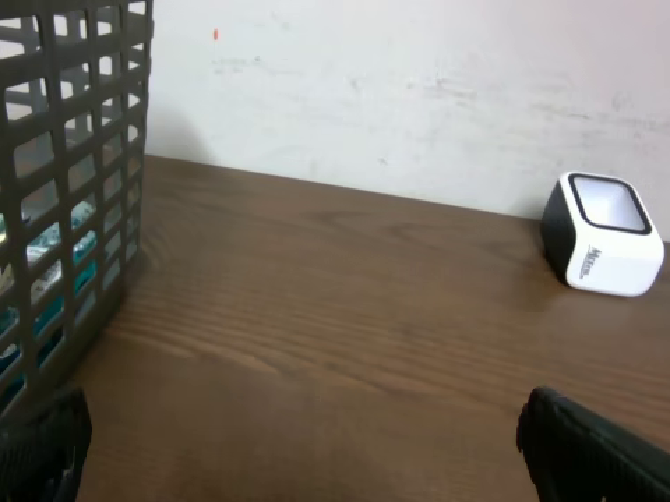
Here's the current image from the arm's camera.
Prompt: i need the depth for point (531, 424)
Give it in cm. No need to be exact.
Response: 9 cm

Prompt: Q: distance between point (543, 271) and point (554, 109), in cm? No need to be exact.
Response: 19 cm

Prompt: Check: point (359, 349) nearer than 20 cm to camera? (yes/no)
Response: no

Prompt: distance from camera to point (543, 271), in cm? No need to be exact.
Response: 50 cm

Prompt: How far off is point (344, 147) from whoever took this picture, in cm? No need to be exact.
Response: 58 cm

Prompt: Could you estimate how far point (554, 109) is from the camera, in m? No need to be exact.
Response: 0.54 m

